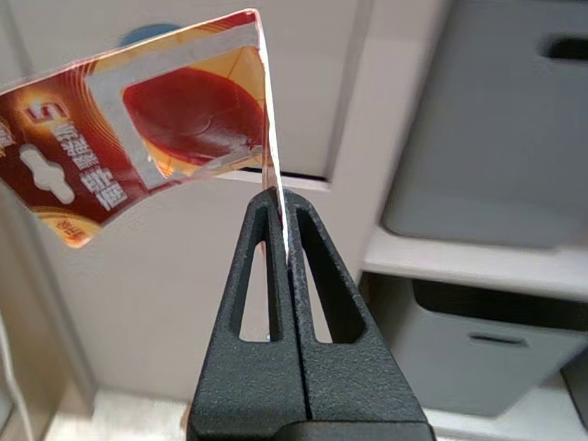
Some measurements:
the depth at the red-orange printed wrapper @ column 119, row 124 (cm)?
Answer:
around 14.7 centimetres
the depth at the point at column 52, row 120 (cm)?
Answer:
around 13.8 centimetres
the depth at the point at column 350, row 224 (cm)?
Answer:
around 51.1 centimetres
the depth at the point at column 147, row 185 (cm)?
Answer:
around 17.1 centimetres
the depth at the point at column 558, row 283 (cm)?
Answer:
around 59.0 centimetres
the depth at the point at column 74, row 100 (cm)?
Answer:
around 13.5 centimetres
Can you estimate how far the point at column 74, row 100 is from the red-orange printed wrapper @ column 119, row 124 (cm)?
Answer:
around 1.6 centimetres
